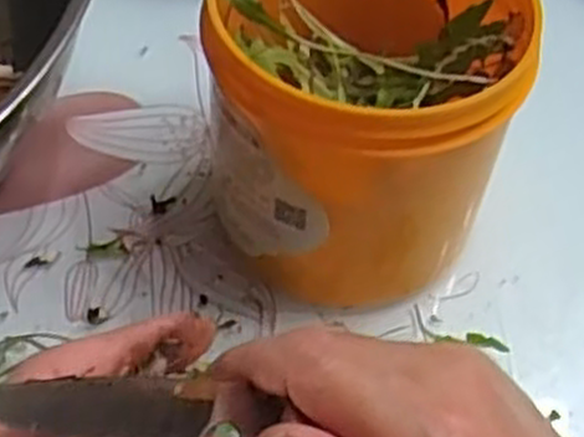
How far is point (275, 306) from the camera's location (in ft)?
1.292

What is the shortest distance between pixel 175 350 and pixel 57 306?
6.41 inches

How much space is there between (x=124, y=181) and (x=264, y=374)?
0.672 feet

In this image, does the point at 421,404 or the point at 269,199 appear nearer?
the point at 421,404

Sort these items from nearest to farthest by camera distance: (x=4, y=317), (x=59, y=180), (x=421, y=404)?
(x=421, y=404), (x=4, y=317), (x=59, y=180)

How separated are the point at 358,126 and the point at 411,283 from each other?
0.396 ft

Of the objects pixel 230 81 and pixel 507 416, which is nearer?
pixel 507 416

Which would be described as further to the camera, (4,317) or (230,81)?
(4,317)

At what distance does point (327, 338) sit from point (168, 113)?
24.1 cm

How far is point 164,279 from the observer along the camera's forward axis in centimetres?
39.7

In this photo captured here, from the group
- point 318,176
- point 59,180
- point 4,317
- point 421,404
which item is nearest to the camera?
point 421,404

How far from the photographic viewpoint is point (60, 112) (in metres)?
0.452

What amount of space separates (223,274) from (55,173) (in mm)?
97

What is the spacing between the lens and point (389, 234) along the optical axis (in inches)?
14.70

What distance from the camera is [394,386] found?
0.781 ft

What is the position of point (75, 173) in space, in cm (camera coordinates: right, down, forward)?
(-10.1, -2.1, 43.3)

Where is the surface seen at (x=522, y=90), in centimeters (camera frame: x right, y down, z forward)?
(8.2, -4.6, 32.5)

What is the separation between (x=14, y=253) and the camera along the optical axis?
404 mm

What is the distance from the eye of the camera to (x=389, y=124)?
29.7cm

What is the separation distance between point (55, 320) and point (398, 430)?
19.7cm

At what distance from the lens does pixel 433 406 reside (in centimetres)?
23.6

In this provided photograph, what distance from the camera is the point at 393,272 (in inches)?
15.39

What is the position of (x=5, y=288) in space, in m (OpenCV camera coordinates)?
(-0.120, 0.029, 0.392)
